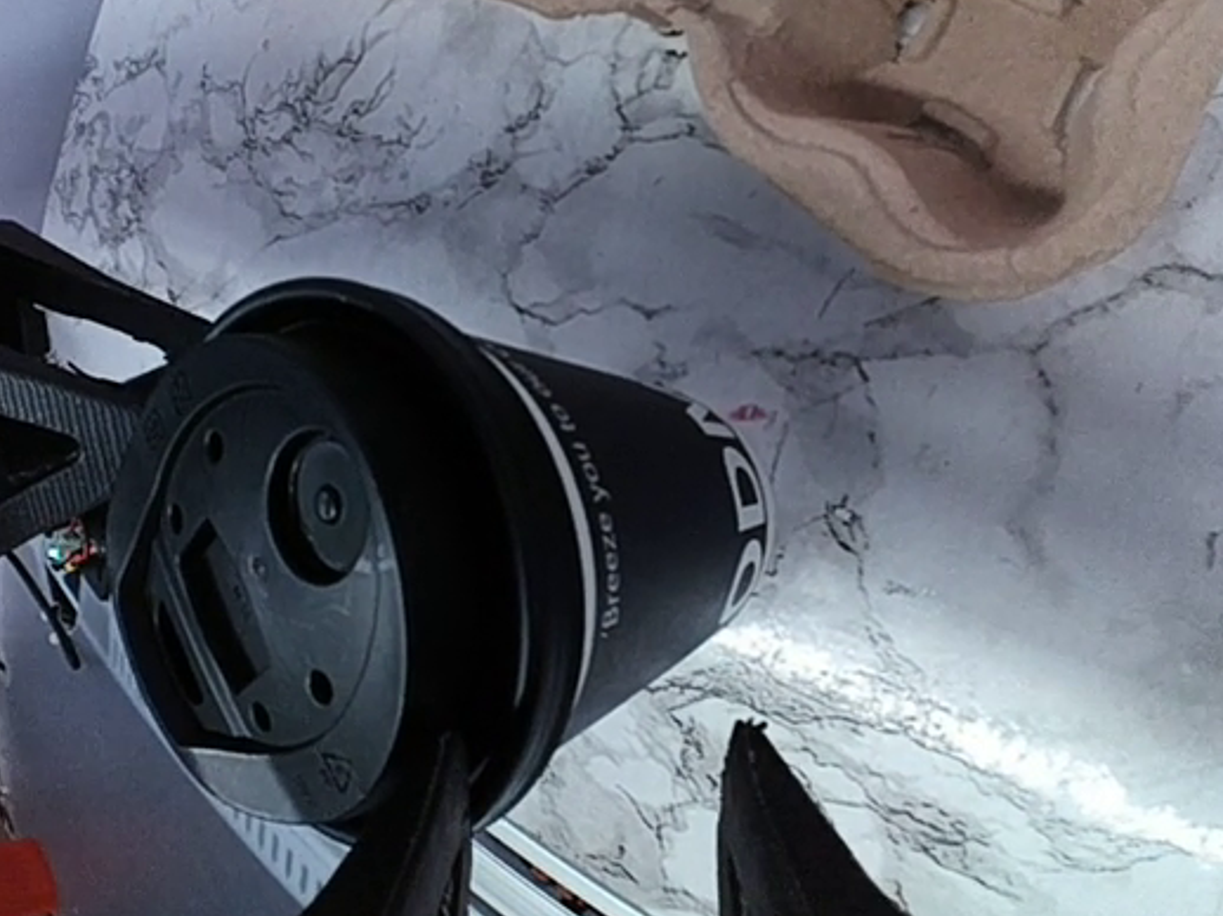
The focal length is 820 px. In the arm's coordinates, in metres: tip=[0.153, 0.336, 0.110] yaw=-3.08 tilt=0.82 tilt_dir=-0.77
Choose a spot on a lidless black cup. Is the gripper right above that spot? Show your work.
Lidless black cup: at (393, 530)
Where the gripper would land: (844, 622)
Gap right in the picture ≈ -0.012 m
Gap up in the picture ≈ 0.032 m
Picture right, in the arm's axes = (cos(yaw), sin(yaw)) = (cos(-3.08), sin(-3.08)) = (-0.998, -0.062)
Picture up, in the arm's axes = (-sin(yaw), cos(yaw)) = (0.062, -0.998)
Move = gap right × picture right + gap up × picture up = -0.012 × (-0.998, -0.062) + 0.032 × (0.062, -0.998) = (0.014, -0.031) m
Target = tip + move = (0.153, 0.336) + (0.014, -0.031) = (0.167, 0.305) m
Length of the move = √(0.014² + (-0.031)²) = 0.034 m
Lined up (within 0.02 m)? 0.034 ≥ 0.02, so no
